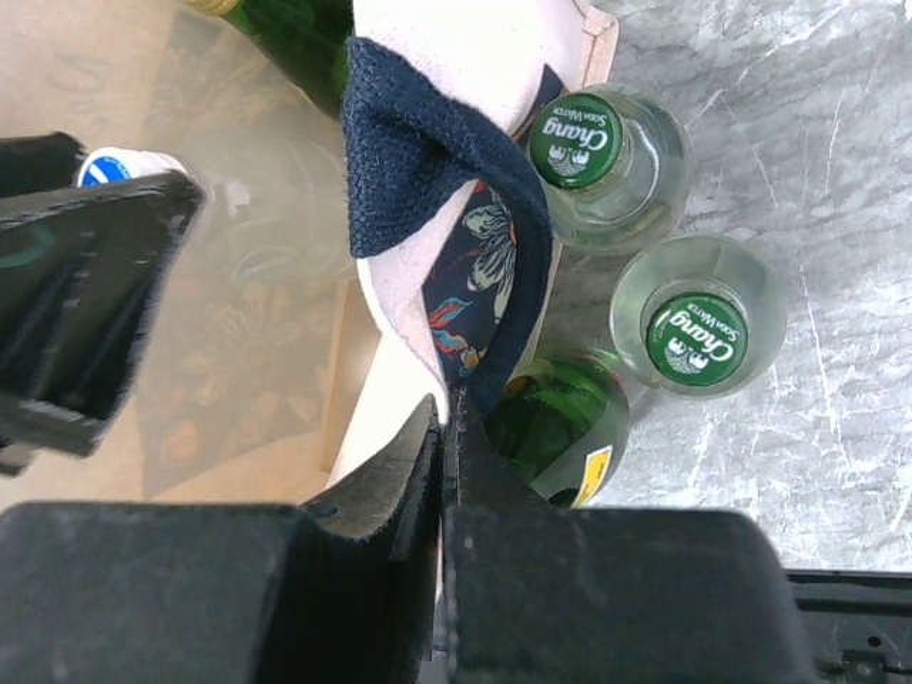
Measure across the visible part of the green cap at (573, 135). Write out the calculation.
Actual size: about 2.6 cm
Edge pixels: (556, 99), (596, 181)
Size in pixels = sqrt((596 - 556)^2 + (181 - 99)^2) = 91 px
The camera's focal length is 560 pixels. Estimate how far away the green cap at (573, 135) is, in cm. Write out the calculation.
Distance from the camera = focal length * actual size / size in pixels = 560 * 2.6 / 91 = 16.0 cm
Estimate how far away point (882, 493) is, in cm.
29.0
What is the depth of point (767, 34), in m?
0.281
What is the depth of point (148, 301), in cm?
16.8
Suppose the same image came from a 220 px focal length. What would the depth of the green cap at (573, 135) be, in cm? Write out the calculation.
Distance from the camera = focal length * actual size / size in pixels = 220 * 2.6 / 91 = 6.3 cm
